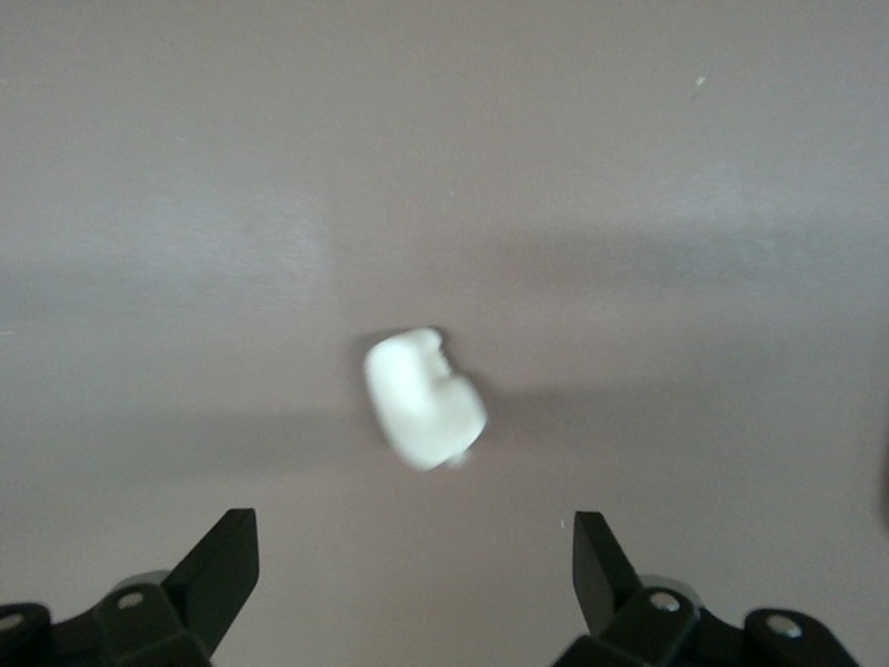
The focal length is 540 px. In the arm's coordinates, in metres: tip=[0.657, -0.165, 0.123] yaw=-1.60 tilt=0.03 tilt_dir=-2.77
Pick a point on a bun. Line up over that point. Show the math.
Bun: at (424, 398)
Where the gripper would land: (426, 431)
Offset right in the image ~ -0.001 m
Offset up in the image ~ 0.018 m
Image right, in the arm's axes = (cos(yaw), sin(yaw)) = (cos(-1.60), sin(-1.60)) = (-0.029, -1.000)
Image up, in the arm's axes = (-sin(yaw), cos(yaw)) = (1.000, -0.029)
Move = offset right * image right + offset up * image up = -0.001 * (-0.029, -1.000) + 0.018 * (1.000, -0.029) = (0.018, 0.000) m
New position = tip + move = (0.657, -0.165) + (0.018, 0.000) = (0.675, -0.165) m
Length of the move = sqrt(0.018**2 + 0.000**2) = 0.018 m
Already lined up (within 0.02 m)? 0.018 < 0.02, so yes
